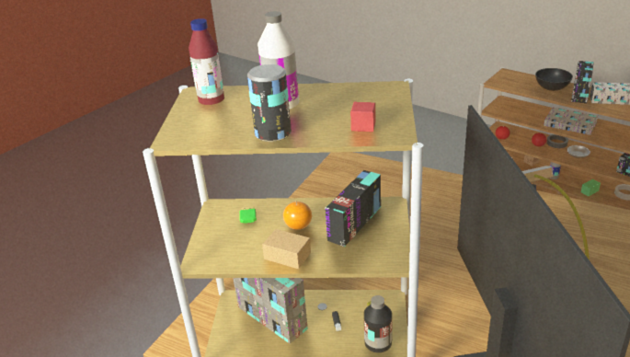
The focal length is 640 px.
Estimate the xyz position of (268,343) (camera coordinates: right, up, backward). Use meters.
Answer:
(-0.110, -0.386, -1.492)

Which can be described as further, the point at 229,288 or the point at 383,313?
the point at 229,288

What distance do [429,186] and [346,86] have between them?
2.635 feet

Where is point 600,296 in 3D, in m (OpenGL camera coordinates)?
(0.388, -0.161, -0.866)

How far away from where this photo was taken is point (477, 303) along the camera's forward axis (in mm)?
1573

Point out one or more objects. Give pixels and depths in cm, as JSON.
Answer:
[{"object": "bottle", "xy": [205, 64], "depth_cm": 121.6}, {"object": "box", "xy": [286, 248], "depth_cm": 126.3}, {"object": "can", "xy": [269, 102], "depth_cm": 107.6}, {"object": "plug", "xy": [247, 214], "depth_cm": 141.5}]

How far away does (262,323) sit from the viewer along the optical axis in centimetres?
154.1

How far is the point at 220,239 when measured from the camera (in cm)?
136.5

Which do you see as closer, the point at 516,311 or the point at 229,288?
the point at 516,311

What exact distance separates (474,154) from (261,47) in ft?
1.612

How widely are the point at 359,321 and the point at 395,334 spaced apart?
9.3cm

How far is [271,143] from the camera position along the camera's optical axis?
3.662ft

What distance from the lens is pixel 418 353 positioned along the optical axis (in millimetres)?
1451

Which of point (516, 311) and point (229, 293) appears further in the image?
point (229, 293)

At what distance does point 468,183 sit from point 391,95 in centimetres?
28.3

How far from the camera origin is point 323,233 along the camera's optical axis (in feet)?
4.468

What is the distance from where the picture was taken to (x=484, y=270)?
134.4 centimetres

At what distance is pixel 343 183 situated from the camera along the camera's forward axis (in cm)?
205.5
